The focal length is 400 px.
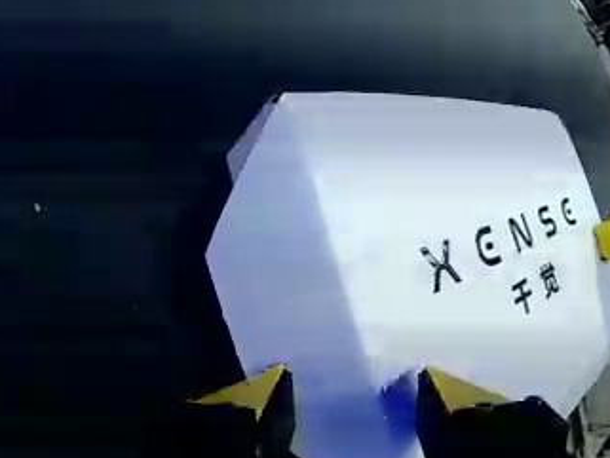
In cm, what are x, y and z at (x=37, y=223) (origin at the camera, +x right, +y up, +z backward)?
(-8.5, 0.1, -10.7)

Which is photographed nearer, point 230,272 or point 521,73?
point 230,272

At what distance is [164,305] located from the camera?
12.1cm

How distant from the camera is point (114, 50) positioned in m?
0.13

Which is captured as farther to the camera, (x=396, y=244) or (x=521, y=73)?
(x=521, y=73)

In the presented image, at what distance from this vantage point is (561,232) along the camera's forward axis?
0.17 metres

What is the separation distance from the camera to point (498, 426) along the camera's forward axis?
6.9 centimetres

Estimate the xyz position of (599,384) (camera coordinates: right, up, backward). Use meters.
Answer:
(1.211, -0.673, -1.258)

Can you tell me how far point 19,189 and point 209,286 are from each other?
7.3cm

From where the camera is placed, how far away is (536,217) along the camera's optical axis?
0.16 metres

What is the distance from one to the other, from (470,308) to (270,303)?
2.70 inches

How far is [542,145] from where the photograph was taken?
0.596 feet

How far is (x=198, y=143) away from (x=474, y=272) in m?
0.11

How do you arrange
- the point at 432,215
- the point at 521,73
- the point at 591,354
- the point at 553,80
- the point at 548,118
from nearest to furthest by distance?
1. the point at 432,215
2. the point at 591,354
3. the point at 548,118
4. the point at 521,73
5. the point at 553,80

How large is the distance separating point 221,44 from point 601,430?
79.70 inches

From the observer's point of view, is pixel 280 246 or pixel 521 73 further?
pixel 521 73

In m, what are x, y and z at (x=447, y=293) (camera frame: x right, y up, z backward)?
(0.046, -0.021, -0.125)

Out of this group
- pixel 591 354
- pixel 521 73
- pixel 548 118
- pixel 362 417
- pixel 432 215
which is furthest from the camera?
pixel 521 73

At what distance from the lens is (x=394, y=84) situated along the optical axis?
197 mm

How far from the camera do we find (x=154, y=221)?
126mm

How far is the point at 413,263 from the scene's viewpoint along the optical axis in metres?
0.12

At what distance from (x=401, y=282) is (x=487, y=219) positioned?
0.05m

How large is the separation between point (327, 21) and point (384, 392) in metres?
0.17
